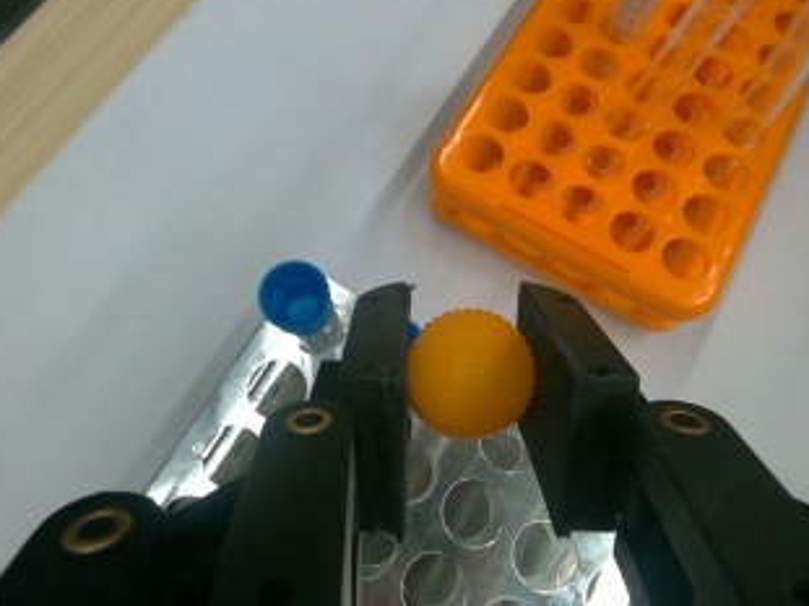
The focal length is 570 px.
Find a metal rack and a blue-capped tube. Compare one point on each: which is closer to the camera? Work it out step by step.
Metal rack: at (472, 500), depth: about 16.6 cm
Blue-capped tube: at (295, 297), depth: about 13.3 cm
Comparison: 13.3 < 16.6
Closer to the camera: blue-capped tube
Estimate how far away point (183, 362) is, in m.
0.25
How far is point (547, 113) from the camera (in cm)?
23.7
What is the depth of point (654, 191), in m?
0.23
